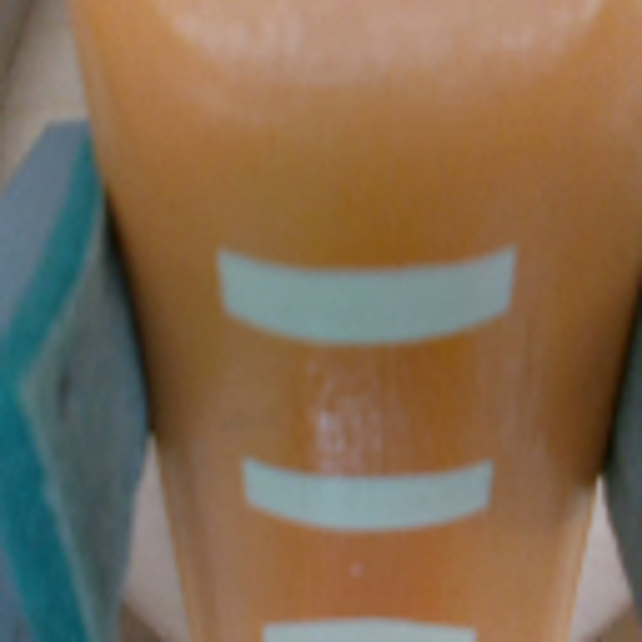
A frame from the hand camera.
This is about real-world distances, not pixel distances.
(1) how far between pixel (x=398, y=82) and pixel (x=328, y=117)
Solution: 0.6 cm.
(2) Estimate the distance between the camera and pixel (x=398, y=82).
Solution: 4.6 cm.
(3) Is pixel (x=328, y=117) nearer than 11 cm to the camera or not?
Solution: Yep.
